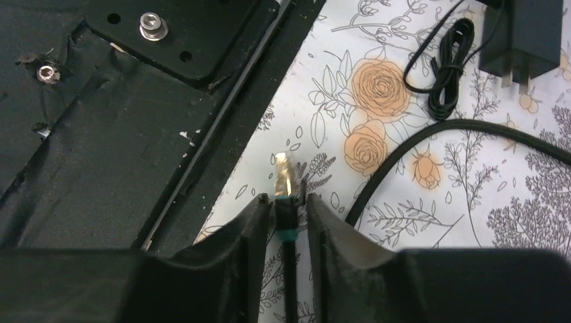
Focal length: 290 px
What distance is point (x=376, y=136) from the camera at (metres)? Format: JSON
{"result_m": 0.171}
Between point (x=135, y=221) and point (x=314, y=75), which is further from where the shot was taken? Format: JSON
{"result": "point (x=314, y=75)"}
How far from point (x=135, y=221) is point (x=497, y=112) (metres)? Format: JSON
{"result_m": 0.225}
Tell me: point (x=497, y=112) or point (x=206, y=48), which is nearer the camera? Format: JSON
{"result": "point (x=206, y=48)"}
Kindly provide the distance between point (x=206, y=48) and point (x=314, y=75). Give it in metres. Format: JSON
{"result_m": 0.062}
